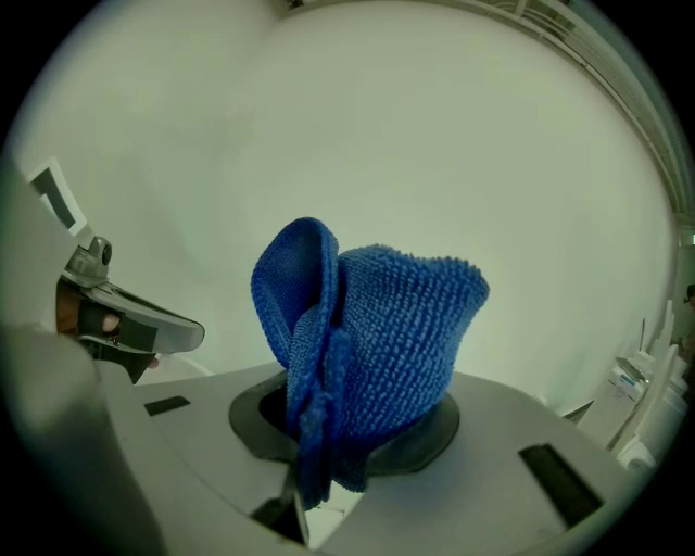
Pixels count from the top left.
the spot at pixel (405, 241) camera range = 39.1 centimetres
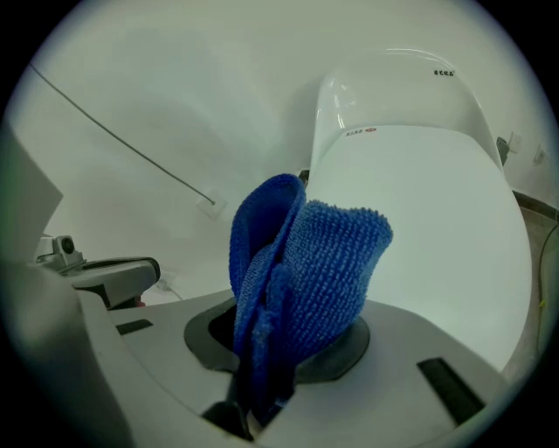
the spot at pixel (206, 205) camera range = 45.4 centimetres
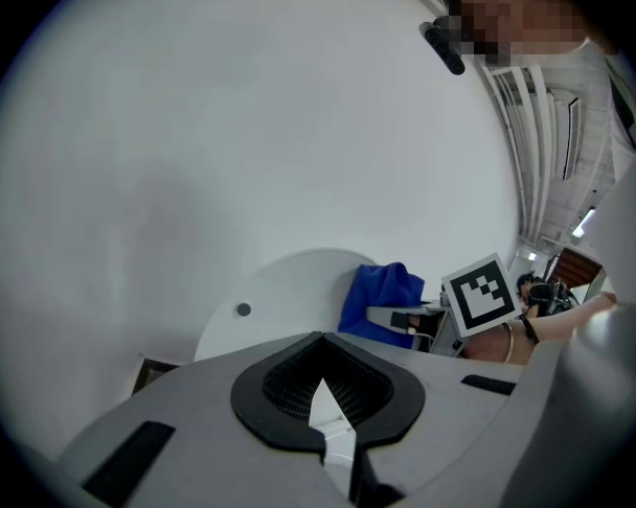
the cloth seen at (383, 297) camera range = 20.6 centimetres
